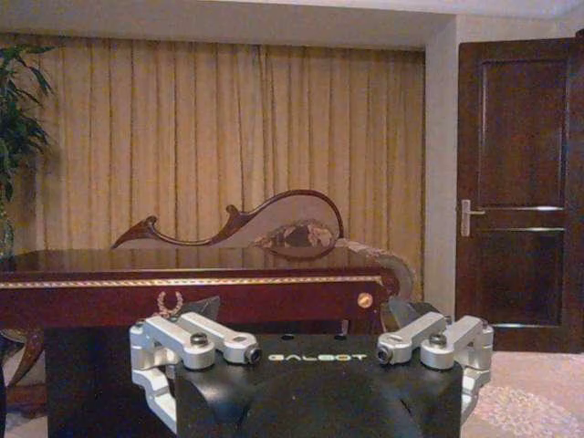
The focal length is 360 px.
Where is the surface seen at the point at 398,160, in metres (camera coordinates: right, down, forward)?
(0.993, -0.553, 3.220)

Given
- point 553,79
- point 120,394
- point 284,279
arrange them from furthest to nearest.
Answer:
point 553,79 > point 120,394 > point 284,279

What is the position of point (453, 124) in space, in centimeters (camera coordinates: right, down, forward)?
(111.5, -65.6, 240.4)

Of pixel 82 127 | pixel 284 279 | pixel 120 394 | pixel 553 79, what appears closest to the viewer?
pixel 284 279

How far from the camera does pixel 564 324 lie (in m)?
2.287

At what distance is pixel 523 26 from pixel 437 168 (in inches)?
42.98

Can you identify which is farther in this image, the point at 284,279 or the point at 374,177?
the point at 374,177

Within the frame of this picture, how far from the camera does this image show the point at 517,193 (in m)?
2.279

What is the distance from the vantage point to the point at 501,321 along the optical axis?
2.336 meters

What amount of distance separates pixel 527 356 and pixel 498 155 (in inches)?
50.88

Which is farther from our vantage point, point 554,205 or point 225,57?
point 225,57

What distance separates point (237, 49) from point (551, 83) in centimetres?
231.1

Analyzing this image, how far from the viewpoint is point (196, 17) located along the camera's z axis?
247.8cm

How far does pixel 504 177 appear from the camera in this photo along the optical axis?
228.4 cm

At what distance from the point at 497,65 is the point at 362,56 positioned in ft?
4.008

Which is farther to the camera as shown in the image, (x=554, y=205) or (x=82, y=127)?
(x=82, y=127)

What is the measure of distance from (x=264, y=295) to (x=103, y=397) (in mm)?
957

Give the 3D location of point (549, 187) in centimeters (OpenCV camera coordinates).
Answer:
(166.7, -21.6, 225.5)

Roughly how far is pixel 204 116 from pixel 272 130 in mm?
584

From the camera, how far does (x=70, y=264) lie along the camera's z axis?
3.421 ft

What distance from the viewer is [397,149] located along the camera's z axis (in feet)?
10.549

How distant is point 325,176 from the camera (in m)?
3.164

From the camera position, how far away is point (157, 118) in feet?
9.747
